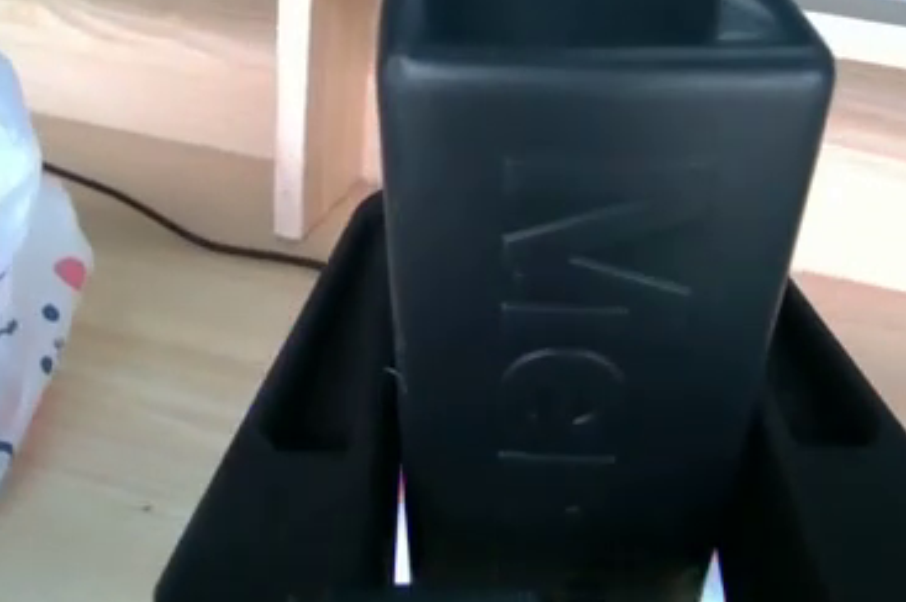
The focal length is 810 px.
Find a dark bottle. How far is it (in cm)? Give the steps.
Position in the image: (603, 62)
Opposite edges: (388, 217), (798, 217)
Size in the image = 798 − 388 = 410 px
Real size ≈ 3.3 cm
Distance from the camera = focal length × real size ÷ size in the image = 810 × 3.3 ÷ 410 = 6.5 cm
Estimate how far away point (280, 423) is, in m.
0.082
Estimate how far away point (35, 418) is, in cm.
31.6
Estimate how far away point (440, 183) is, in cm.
6.4
